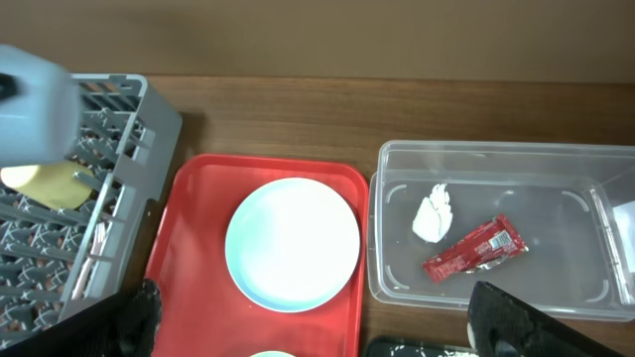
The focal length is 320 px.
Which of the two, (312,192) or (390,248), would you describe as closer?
(390,248)

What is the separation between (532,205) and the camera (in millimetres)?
445

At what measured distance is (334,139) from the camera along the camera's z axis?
0.522m

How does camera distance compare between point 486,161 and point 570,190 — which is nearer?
point 486,161

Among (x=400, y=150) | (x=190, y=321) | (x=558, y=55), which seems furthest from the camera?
(x=558, y=55)

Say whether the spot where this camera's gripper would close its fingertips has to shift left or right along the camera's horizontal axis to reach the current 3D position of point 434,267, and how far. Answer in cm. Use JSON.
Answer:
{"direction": "right", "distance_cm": 15.4}

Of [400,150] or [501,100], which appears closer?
[400,150]

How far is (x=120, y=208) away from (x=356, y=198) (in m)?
0.328

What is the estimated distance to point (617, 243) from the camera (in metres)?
0.406

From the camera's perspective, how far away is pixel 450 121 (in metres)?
0.516

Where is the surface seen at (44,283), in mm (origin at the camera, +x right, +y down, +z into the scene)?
(-386, 151, 455)

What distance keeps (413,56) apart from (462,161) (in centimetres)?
20.1

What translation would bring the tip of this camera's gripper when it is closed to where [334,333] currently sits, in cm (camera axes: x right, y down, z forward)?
(2.6, 16.3, 31.1)

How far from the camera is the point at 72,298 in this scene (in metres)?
0.365

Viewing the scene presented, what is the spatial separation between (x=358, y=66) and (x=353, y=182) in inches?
8.06

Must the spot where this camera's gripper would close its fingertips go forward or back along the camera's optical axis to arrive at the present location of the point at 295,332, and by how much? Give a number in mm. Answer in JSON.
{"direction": "forward", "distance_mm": 316}

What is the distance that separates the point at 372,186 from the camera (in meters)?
0.471

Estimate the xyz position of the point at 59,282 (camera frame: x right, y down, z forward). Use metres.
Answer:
(-0.361, 0.148, 0.451)

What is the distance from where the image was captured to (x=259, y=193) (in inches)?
18.86

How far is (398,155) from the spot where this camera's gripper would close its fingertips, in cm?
32.9

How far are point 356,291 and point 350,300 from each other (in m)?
0.016

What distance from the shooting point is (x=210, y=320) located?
427 millimetres

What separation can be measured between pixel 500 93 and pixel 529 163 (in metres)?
0.179

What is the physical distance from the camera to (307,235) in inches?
18.07

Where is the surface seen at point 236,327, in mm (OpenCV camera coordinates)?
(-102, 197, 420)

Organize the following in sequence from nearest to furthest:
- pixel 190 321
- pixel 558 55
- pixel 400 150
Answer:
1. pixel 400 150
2. pixel 190 321
3. pixel 558 55

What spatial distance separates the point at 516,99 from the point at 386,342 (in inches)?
16.83
